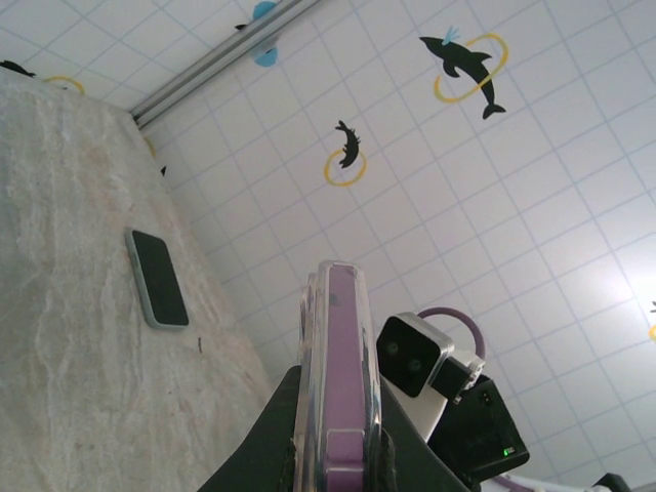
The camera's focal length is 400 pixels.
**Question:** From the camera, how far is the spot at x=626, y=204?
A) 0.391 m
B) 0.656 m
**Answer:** B

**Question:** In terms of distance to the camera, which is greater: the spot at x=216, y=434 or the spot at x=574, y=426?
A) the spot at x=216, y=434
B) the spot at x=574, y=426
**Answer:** B

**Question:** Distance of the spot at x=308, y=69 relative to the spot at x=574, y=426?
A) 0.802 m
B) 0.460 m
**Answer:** A

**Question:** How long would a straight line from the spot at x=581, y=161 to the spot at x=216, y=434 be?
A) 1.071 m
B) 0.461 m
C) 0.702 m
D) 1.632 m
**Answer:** C

